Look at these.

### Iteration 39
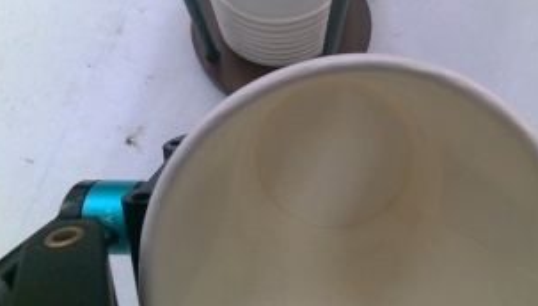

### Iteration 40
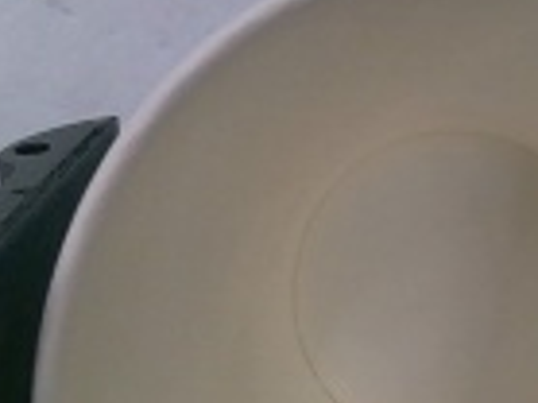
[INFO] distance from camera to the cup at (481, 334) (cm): 12
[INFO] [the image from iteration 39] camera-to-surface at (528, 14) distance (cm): 23
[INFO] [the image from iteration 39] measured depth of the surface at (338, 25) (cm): 16
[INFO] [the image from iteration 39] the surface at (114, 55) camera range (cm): 24
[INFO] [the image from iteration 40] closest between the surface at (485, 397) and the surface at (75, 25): surface at (485, 397)
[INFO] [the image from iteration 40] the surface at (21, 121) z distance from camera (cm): 15
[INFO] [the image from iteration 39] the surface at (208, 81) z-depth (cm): 23
